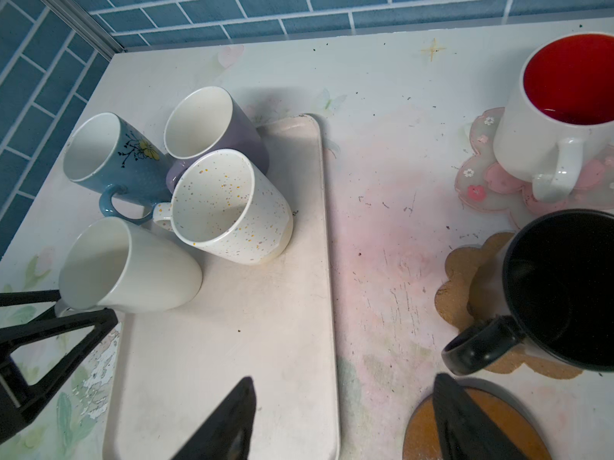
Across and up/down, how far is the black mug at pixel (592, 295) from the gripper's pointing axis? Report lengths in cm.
right by 18.4 centimeters, down by 3.1 centimeters
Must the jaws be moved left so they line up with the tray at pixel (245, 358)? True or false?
true
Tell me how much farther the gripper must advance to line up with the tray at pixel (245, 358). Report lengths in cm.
13.5 centimeters
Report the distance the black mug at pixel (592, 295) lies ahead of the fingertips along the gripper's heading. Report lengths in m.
0.090 meters
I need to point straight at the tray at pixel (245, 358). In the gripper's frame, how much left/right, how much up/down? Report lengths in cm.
left by 10.3 centimeters, down by 14.8 centimeters
